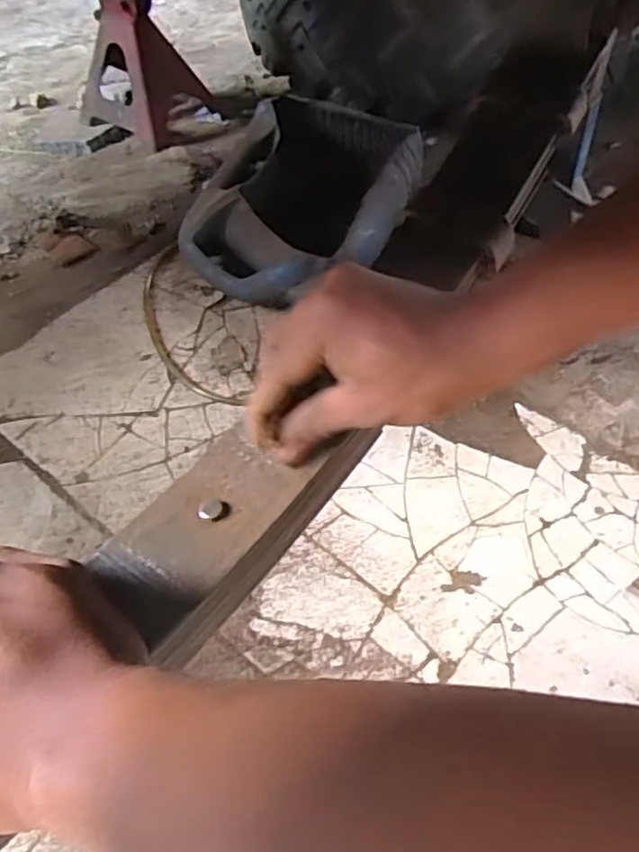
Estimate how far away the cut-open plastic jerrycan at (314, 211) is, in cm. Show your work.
Edges: (363, 112), (240, 301)
Actual span ≈ 29.0 cm
Apparent span = √((363 − 240)² + (301 − 112)²) = 225 px
Focal length ≈ 680 px
Depth = focal length × actual span / apparent span = 680 × 29.0 / 225 = 87.6 cm
